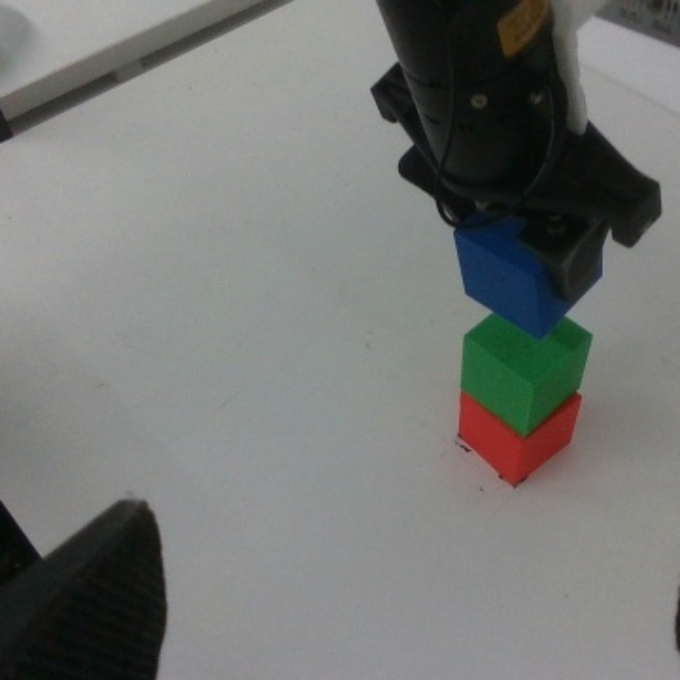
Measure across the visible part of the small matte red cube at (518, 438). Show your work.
Physical size ≈ 6.7 cm
Edges: (459, 437), (571, 439)
Size in pixels = √((571 − 459)² + (439 − 437)²) = 112 px
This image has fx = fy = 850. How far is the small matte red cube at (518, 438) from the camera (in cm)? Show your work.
Depth = focal length × physical size / size in pixels = 850 × 6.7 / 112 = 50.8 cm
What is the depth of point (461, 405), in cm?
50.9
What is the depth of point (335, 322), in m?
0.602
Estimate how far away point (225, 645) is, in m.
0.469
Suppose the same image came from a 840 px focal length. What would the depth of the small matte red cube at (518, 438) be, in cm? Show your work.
Depth = focal length × physical size / size in pixels = 840 × 6.7 / 112 = 50.2 cm
